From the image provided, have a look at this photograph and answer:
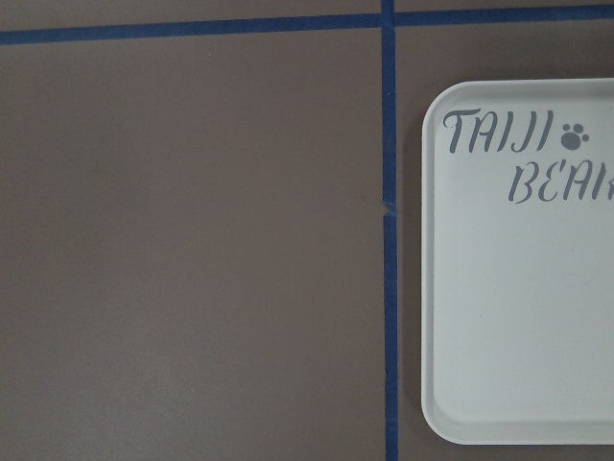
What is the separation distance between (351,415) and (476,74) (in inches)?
10.70

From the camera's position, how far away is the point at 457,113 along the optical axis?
1.054ft

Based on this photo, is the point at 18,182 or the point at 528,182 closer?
the point at 528,182

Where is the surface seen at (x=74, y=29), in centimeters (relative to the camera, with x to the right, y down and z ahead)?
(-17.4, -15.2, 33.2)

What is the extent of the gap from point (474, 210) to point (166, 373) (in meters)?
0.27

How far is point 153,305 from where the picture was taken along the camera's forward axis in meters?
0.35

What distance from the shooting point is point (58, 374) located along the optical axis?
359 mm

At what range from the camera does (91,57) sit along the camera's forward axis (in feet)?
1.09

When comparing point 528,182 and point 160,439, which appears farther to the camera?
point 160,439

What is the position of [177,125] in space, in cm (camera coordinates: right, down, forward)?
(-9.7, -8.1, 33.5)

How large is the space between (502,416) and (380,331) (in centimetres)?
11.4

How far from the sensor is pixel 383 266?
337 millimetres

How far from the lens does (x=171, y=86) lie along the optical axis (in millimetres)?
333

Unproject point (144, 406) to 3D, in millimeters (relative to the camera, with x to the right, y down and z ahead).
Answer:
(-131, 139, 357)

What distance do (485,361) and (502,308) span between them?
42 millimetres

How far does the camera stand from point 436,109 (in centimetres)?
32.0

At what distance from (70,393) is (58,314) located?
6.5cm

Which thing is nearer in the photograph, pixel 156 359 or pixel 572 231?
pixel 572 231

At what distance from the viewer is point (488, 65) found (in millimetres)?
319

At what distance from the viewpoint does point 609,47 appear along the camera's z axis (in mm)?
313

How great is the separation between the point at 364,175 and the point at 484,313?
0.14m
